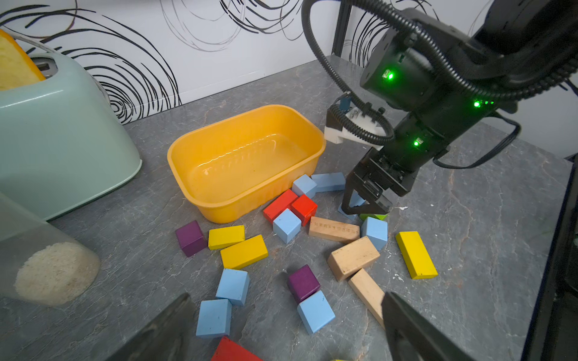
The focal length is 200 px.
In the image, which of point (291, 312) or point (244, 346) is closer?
point (244, 346)

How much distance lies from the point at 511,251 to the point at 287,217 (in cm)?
35.1

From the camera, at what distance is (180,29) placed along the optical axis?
46.7 centimetres

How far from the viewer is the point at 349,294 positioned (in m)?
0.262

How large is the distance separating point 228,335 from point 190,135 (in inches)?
11.04

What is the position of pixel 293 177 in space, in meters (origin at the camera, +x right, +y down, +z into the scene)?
(0.011, -0.007, 0.332)

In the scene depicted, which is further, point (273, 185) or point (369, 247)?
point (273, 185)

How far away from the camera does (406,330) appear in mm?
74

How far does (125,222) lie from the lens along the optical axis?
309mm

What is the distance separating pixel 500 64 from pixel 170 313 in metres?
0.260

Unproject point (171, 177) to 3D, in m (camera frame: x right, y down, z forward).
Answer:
(-0.211, -0.008, 0.369)

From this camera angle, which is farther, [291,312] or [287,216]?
[287,216]

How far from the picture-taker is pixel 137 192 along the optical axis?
344mm

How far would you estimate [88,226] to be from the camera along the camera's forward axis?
302 mm

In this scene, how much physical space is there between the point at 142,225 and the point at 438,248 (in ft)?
1.488

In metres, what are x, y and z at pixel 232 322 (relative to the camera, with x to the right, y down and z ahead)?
(-0.065, 0.155, 0.238)

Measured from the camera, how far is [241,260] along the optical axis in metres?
0.269

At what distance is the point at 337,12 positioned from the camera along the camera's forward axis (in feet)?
2.382

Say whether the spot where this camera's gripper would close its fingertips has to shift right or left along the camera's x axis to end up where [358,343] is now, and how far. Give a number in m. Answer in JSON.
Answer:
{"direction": "right", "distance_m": 0.082}

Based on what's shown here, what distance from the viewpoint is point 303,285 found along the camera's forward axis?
0.240 m

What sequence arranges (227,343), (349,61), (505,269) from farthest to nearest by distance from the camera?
(349,61) > (505,269) > (227,343)

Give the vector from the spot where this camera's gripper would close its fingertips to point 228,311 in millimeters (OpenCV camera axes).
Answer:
(-65, 85, 130)

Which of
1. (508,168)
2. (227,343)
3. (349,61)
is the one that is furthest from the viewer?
(349,61)

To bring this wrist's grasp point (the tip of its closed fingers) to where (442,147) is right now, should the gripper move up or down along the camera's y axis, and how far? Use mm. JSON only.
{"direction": "up", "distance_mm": 86}

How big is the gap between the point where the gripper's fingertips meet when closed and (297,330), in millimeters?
181

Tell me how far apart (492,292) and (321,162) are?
1.007 ft

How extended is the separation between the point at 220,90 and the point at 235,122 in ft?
0.943
